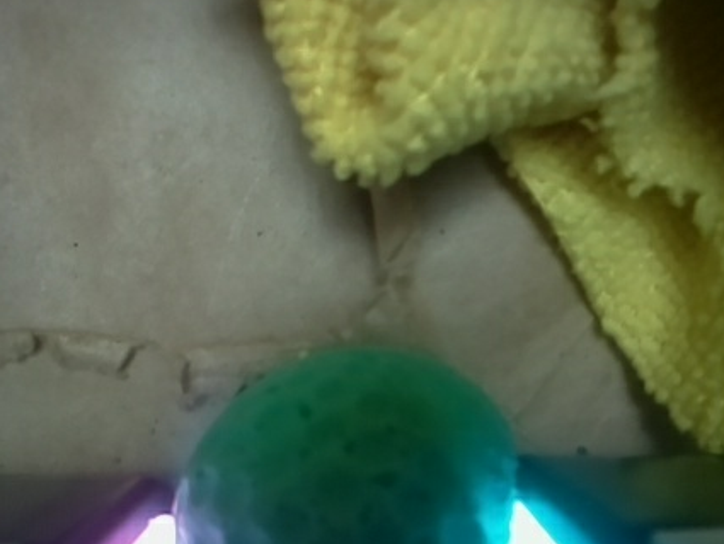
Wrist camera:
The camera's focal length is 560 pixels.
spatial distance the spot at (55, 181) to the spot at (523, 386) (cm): 5.8
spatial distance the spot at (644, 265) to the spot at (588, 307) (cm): 0.8
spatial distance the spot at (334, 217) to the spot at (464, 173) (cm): 1.6
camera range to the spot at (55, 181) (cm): 5.8
